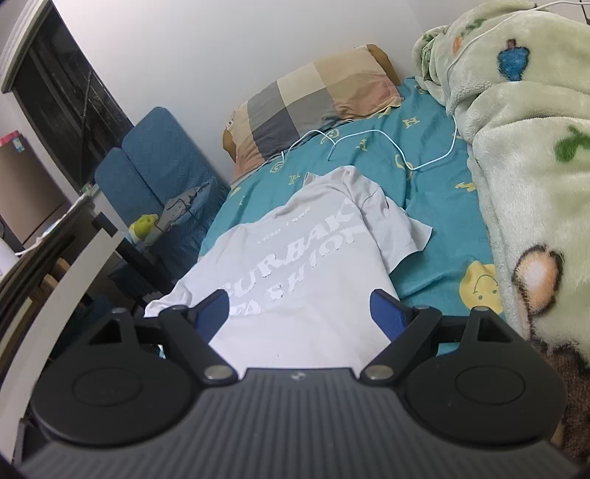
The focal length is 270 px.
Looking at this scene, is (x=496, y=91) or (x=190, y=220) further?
(x=190, y=220)

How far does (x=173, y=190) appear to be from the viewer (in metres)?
1.41

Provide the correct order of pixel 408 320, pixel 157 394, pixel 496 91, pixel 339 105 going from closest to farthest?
pixel 157 394, pixel 408 320, pixel 496 91, pixel 339 105

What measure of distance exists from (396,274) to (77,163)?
2.21 m

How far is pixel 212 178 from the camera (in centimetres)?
138.1

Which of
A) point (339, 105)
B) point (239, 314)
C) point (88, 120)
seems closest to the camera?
point (239, 314)

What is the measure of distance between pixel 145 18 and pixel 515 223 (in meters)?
1.65

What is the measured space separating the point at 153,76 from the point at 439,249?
1.50 m

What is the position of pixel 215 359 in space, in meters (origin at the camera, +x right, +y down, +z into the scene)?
(-0.022, 0.033, 0.062)

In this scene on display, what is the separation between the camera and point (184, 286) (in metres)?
0.59

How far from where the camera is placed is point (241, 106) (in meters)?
1.13

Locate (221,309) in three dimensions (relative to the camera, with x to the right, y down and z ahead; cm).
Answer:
(-3.6, 3.6, 11.7)

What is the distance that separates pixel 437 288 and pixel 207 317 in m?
0.27

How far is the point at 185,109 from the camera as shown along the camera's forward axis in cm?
125.0

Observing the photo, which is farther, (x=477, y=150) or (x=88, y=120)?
(x=88, y=120)

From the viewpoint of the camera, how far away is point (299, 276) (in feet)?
1.35

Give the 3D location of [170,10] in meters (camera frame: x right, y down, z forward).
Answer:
(-0.648, -1.090, 0.921)

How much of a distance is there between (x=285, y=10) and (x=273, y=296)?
122.0cm

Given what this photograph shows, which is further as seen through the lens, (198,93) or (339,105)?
(198,93)

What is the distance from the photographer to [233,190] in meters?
1.01

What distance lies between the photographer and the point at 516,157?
0.566 ft

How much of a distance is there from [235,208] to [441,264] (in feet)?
2.12

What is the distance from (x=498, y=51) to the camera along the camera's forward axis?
213 millimetres
